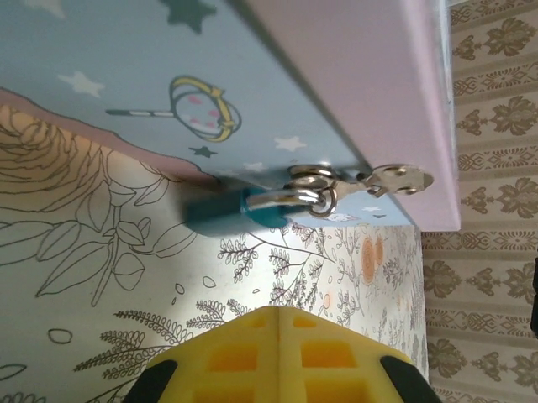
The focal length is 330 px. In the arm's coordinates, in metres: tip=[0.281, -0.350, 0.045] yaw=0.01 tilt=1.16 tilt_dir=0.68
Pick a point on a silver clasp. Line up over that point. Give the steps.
Silver clasp: pixel (395, 179)
Where the gripper would land: (203, 313)
Gap right in the image ≈ 0.009 m
Gap up in the image ≈ 0.040 m
Image right, in the arm's axes = (cos(yaw), sin(yaw)) = (cos(0.01), sin(0.01)) = (1.000, 0.010)
Image up, in the arm's axes = (-sin(yaw), cos(yaw)) = (-0.010, 1.000)
Move = gap right * image right + gap up * image up = 0.009 * (1.000, 0.010) + 0.040 * (-0.010, 1.000) = (0.009, 0.040) m
Target = tip + move = (0.281, -0.350) + (0.009, 0.040) = (0.290, -0.310) m
Distance to move = sqrt(0.009^2 + 0.040^2) = 0.041 m
Lined up before moving (within 0.02 m)? 0.041 >= 0.02, so no
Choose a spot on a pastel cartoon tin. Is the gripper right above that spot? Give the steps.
Pastel cartoon tin: pixel (353, 75)
Where the gripper would land: (203, 313)
Gap right in the image ≈ -0.038 m, after correcting for the viewing angle (in raw pixels, the point is right of the landing spot)
Gap up in the image ≈ 0.047 m
Image right, in the arm's axes = (cos(yaw), sin(yaw)) = (cos(0.01), sin(0.01)) = (1.000, 0.010)
Image up, in the arm's axes = (-sin(yaw), cos(yaw)) = (-0.010, 1.000)
Move = gap right * image right + gap up * image up = -0.038 * (1.000, 0.010) + 0.047 * (-0.010, 1.000) = (-0.038, 0.047) m
Target = tip + move = (0.281, -0.350) + (-0.038, 0.047) = (0.243, -0.303) m
Distance to move = sqrt((-0.038)^2 + 0.047^2) = 0.060 m
Lined up (within 0.02 m)? 0.060 >= 0.02, so no
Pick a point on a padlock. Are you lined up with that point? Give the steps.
Padlock: pixel (220, 211)
Where the gripper would land: (203, 313)
Gap right in the image ≈ -0.010 m, after correcting for the viewing angle (in raw pixels, the point is right of the landing spot)
Gap up in the image ≈ 0.032 m
Image right, in the arm's axes = (cos(yaw), sin(yaw)) = (cos(0.01), sin(0.01)) = (1.000, 0.010)
Image up, in the arm's axes = (-sin(yaw), cos(yaw)) = (-0.010, 1.000)
Move = gap right * image right + gap up * image up = -0.010 * (1.000, 0.010) + 0.032 * (-0.010, 1.000) = (-0.010, 0.032) m
Target = tip + move = (0.281, -0.350) + (-0.010, 0.032) = (0.271, -0.318) m
Distance to move = sqrt((-0.010)^2 + 0.032^2) = 0.034 m
Lined up (within 0.02 m)? 0.034 >= 0.02, so no
